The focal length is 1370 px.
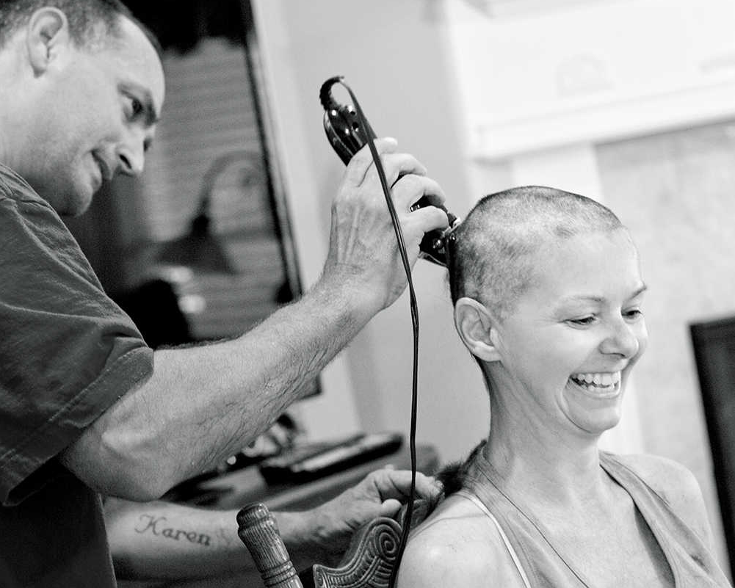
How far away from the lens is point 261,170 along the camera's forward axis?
2.68 meters

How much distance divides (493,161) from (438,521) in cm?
161

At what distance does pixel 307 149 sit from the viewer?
125 inches

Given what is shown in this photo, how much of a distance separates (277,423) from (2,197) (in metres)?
1.61

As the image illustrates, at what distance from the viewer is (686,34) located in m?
2.88

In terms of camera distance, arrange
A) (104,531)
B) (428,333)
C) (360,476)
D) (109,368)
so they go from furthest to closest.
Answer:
(428,333) > (360,476) > (104,531) > (109,368)

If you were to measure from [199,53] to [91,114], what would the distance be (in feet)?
4.04

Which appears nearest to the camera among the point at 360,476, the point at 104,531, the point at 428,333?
the point at 104,531

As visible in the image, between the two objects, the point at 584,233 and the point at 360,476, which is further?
the point at 360,476

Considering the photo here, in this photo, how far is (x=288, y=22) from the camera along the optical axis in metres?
3.13

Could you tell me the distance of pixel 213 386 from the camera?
1154 mm

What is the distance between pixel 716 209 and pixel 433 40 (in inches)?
28.7

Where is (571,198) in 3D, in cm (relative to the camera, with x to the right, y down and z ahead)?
(21, -10, 143)

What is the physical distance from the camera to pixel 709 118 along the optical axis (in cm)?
289

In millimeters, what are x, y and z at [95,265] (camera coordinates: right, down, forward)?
(-494, -52, 2480)

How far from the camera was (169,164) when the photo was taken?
2.59 metres

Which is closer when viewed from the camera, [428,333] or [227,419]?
[227,419]

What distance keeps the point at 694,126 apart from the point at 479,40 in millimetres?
522

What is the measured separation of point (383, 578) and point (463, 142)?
164 centimetres

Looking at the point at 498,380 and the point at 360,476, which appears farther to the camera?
the point at 360,476

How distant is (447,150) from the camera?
2872 mm

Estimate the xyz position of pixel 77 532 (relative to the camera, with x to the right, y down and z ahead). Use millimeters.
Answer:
(-272, 223, 1280)

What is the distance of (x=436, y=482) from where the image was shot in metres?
1.42
